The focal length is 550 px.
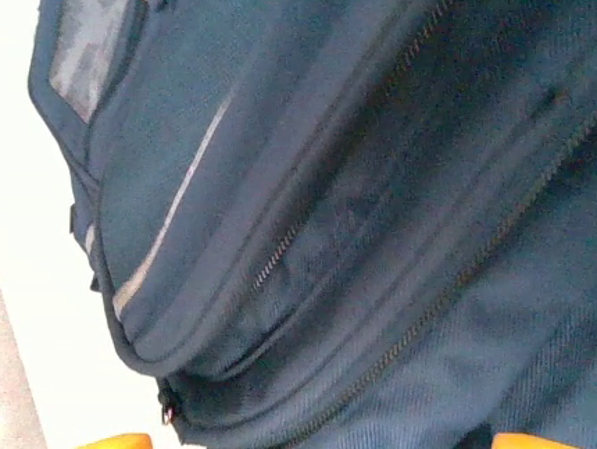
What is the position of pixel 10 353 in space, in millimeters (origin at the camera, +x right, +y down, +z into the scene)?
(-371, 167, 705)

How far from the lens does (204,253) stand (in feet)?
0.53

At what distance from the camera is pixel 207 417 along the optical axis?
0.518ft

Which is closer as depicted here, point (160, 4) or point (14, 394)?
point (160, 4)

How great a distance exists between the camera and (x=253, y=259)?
15.0 centimetres

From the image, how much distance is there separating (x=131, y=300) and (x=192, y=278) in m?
0.03

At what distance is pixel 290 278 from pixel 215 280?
2.1 cm

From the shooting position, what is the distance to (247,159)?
0.500ft

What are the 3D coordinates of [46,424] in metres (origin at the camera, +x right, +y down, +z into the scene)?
(-0.290, 0.230, 0.625)

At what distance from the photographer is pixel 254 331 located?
0.517 ft

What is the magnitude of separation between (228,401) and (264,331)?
0.075 feet

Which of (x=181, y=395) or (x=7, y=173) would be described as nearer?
(x=181, y=395)

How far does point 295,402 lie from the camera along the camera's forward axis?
0.14 meters

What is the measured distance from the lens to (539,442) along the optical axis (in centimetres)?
8.3

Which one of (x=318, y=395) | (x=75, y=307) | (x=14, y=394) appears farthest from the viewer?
(x=14, y=394)

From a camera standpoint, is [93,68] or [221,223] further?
[93,68]

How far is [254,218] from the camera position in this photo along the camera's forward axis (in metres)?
0.15

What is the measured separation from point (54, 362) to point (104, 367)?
0.392 ft

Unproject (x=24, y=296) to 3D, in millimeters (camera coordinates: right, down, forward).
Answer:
(-315, 83, 632)

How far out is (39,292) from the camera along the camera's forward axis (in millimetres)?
598

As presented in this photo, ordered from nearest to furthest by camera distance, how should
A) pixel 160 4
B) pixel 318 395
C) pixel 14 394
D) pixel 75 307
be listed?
1. pixel 318 395
2. pixel 160 4
3. pixel 75 307
4. pixel 14 394

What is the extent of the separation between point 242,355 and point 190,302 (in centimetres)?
2.2

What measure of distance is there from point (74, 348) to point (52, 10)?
0.33 m
